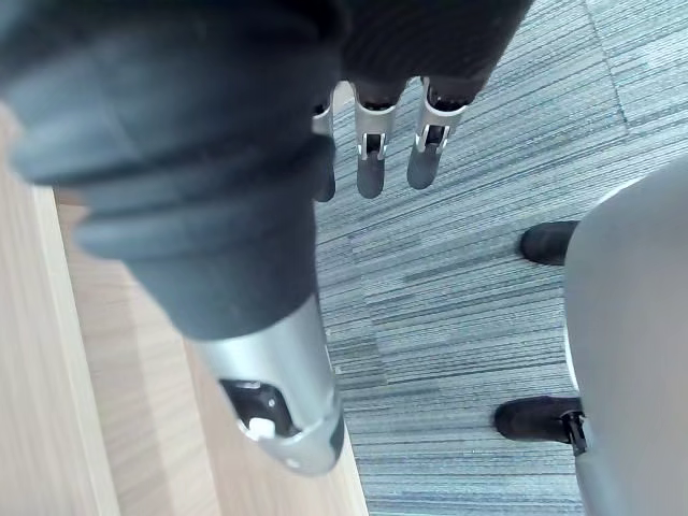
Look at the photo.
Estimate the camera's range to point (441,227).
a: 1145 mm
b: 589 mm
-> b
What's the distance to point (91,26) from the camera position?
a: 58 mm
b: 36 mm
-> b
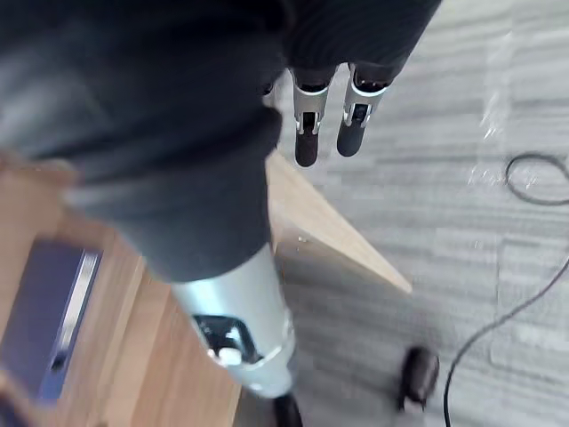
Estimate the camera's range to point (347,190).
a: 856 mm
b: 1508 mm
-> a
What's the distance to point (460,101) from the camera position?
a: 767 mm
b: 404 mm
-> a
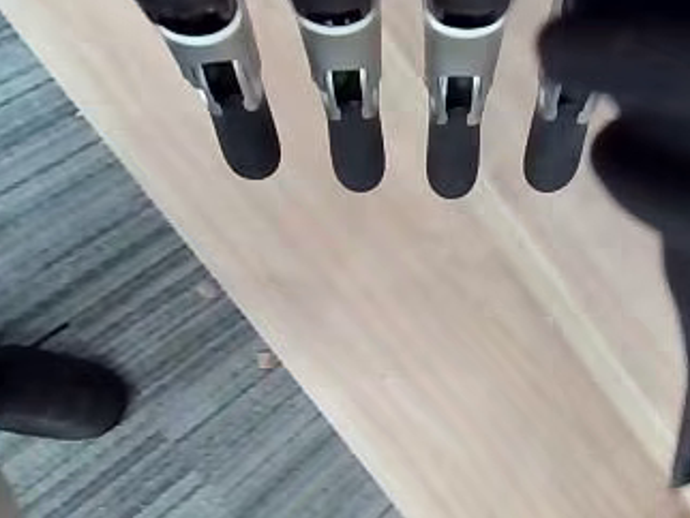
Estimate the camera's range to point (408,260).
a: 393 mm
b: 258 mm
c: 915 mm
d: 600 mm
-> d
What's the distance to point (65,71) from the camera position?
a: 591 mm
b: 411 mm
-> a
